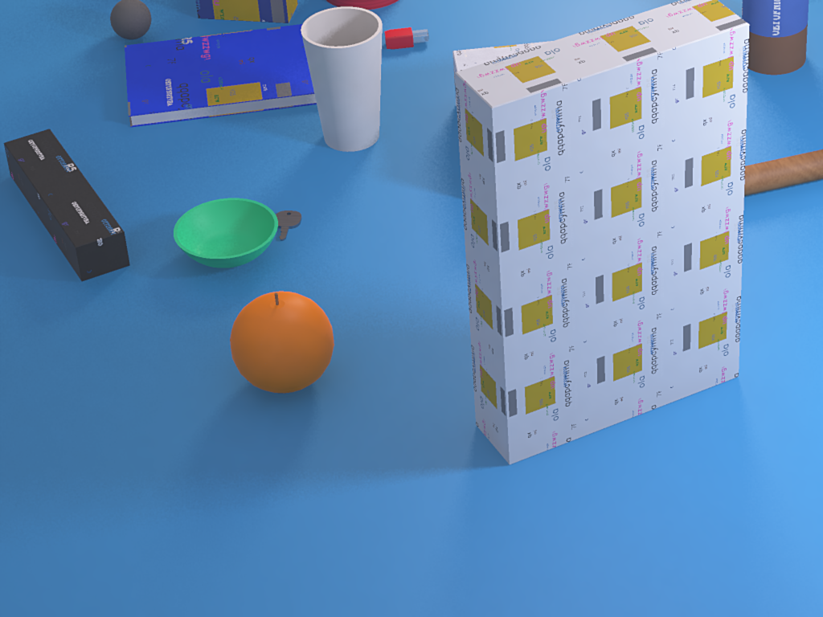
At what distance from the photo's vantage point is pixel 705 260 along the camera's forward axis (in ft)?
5.469

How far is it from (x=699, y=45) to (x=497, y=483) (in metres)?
0.356

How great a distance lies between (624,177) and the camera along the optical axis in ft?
5.203

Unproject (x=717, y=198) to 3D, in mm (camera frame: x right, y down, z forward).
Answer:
(220, -79, 1639)

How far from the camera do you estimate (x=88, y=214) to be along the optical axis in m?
1.920

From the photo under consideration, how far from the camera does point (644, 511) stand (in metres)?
1.638

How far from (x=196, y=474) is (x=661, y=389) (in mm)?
355

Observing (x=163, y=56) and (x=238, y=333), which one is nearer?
(x=238, y=333)

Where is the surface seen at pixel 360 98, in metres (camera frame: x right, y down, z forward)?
(-0.045, -0.185, 2.001)

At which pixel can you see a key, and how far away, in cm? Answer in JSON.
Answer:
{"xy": [288, 222], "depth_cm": 195.1}

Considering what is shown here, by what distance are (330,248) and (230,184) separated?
139 mm

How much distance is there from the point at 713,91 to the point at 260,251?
466mm

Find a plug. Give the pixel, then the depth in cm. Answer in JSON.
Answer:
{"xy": [404, 38], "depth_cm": 216.7}

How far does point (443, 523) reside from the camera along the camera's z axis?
164.2 cm

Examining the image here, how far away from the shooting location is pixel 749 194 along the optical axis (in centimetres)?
193.5

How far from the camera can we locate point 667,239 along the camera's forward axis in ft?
5.373

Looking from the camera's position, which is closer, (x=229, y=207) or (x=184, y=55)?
(x=229, y=207)

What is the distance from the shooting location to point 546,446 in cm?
169.4

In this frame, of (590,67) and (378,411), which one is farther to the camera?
(378,411)
